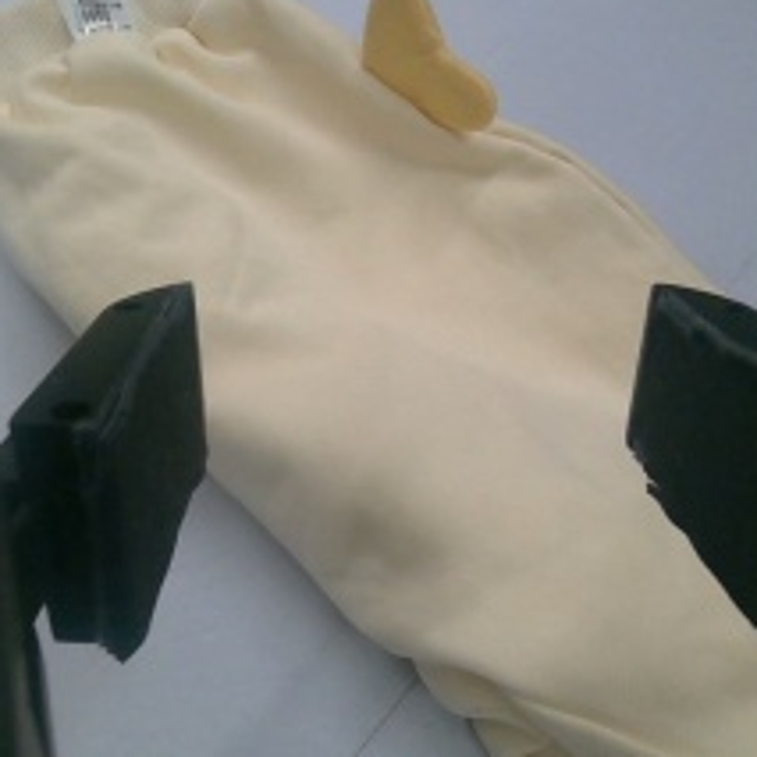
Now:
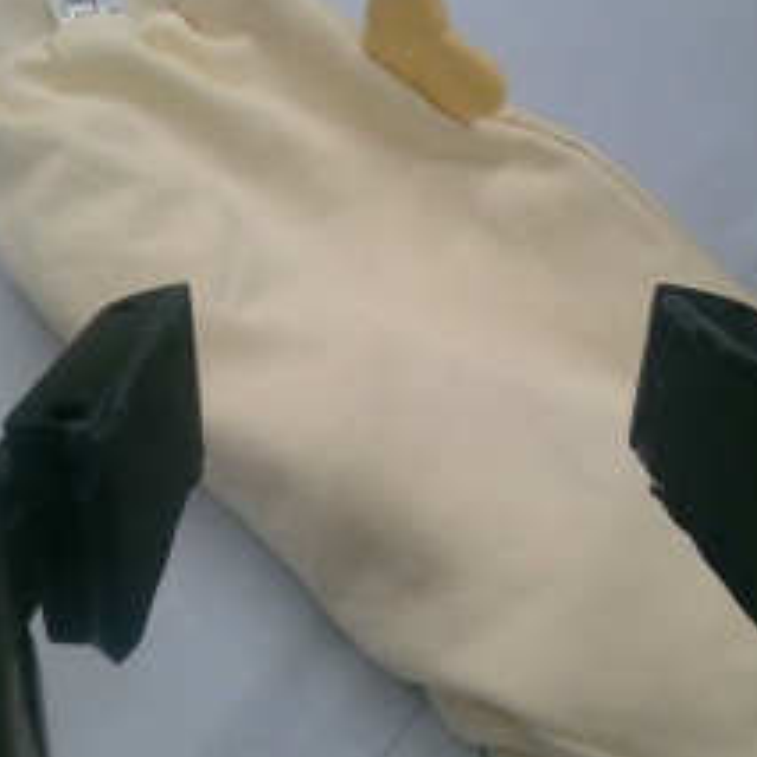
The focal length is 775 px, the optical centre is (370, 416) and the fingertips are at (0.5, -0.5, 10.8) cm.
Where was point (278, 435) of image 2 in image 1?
[280, 425]
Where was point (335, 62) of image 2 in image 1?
[336, 77]
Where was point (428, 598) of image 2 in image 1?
[419, 576]
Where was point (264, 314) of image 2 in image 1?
[267, 313]
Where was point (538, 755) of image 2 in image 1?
[523, 727]
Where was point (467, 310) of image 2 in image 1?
[459, 311]
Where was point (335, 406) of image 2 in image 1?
[333, 398]
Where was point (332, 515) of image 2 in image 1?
[330, 501]
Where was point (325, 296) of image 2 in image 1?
[324, 297]
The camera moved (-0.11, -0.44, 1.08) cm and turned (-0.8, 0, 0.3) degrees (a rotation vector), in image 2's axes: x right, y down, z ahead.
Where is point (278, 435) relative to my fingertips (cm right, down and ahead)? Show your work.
Match in image 1: (280, 425)
Lens distortion: small
With the camera's turn undone = (280, 425) rotated by (0.8, 0, -0.3) degrees = (280, 415)
Shift in y = 415 - 435 = -20 px
Pixels from centre = 415 - 416 = -1 px
Depth = (focal length * move down - pixels from centre * move ahead) / shift = (775 * (-0.44) - (-1) * 1.08) / (-20) = (-341 - (-1.08)) / (-20) = -339.92 / (-20) = 17.0 cm
Right of the camera = (x - centre x) * depth / focal length = (278 - 370) * 17.0 / 775 = -2.0 cm
Down from the camera = (y - centre y) * depth / focal length = (435 - 416) * 17.0 / 775 = 0.4 cm
Offset = (right, down, depth) - fingertips = (-2.0, 0.4, 17.0) - (0.5, -0.5, 10.8) = (-2.5, 0.9, 6.2) cm
Between the fingers? no
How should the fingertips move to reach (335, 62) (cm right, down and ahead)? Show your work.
Match in image 1: (336, 77)
Lens distortion: small
With the camera's turn undone = (336, 77) rotated by (0.8, 0, -0.3) degrees = (334, 64)
Shift in y = 64 - 62 = 2 px, too small to triangulate
Estimated depth ~ 22.4 cm
Right of the camera = (x - centre x) * depth / focal length = (335 - 370) * 22.4 / 775 = -1.0 cm
Down from the camera = (y - centre y) * depth / focal length = (62 - 416) * 22.4 / 775 = -10.2 cm
Offset = (right, down, depth) - fingertips = (-1.0, -10.2, 22.4) - (0.5, -0.5, 10.8) = (-1.5, -9.7, 11.6) cm
Between the fingers? no
